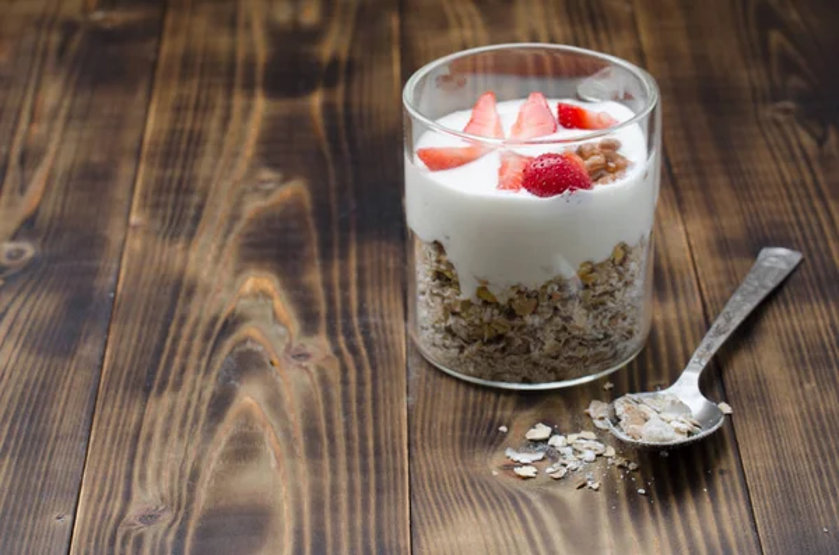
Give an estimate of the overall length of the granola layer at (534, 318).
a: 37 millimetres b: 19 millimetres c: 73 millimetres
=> c
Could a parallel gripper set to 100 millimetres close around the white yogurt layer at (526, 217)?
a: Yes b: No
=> a
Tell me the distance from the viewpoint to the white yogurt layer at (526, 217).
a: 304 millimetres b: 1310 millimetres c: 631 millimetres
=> c
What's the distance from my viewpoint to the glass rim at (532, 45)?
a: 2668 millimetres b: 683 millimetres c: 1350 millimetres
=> b
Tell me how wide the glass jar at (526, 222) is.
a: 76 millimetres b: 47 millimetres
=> a
